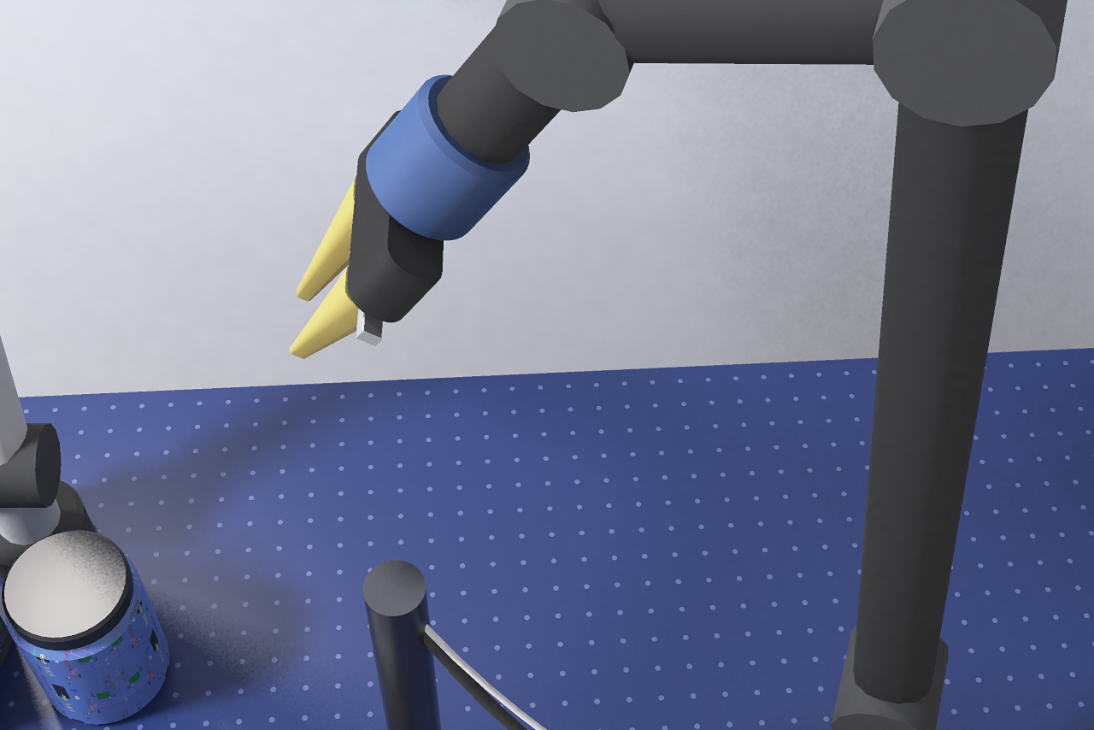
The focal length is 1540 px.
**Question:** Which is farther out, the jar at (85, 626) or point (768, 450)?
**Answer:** Point (768, 450) is the more distant one.

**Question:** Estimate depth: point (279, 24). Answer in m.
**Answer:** That's 1.259 m.

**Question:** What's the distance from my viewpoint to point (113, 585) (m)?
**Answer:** Estimated at 0.909 m.

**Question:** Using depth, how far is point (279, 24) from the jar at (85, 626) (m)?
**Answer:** Looks like 0.566 m.

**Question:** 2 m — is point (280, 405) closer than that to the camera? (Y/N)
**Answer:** Y

